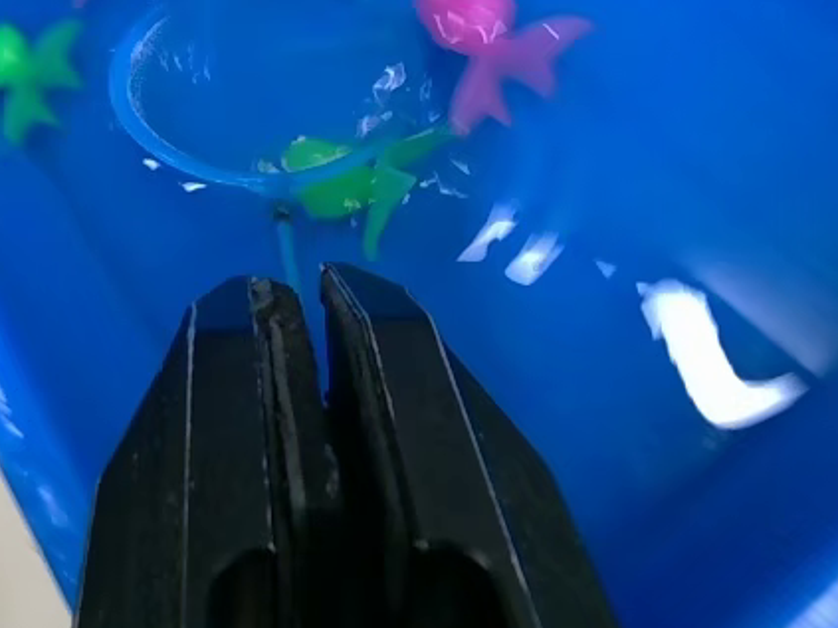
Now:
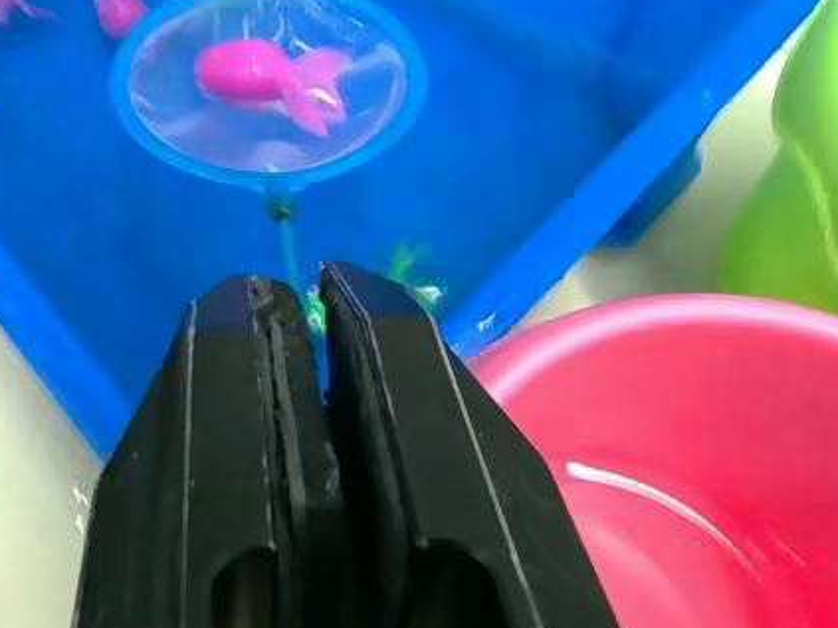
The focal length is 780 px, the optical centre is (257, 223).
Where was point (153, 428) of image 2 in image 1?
on the gripper
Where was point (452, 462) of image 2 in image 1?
on the gripper
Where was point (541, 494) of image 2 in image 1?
on the gripper
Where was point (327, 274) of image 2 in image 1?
on the gripper
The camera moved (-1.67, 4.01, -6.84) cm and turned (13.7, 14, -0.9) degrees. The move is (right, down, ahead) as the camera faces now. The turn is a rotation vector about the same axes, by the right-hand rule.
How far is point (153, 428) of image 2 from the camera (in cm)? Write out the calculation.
Same point in image 1: it moves with the camera, so can't triangulate
Depth by eye ~ 6.5 cm
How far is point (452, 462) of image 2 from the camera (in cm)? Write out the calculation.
Same point in image 1: it moves with the camera, so can't triangulate
Depth by eye ~ 6.0 cm
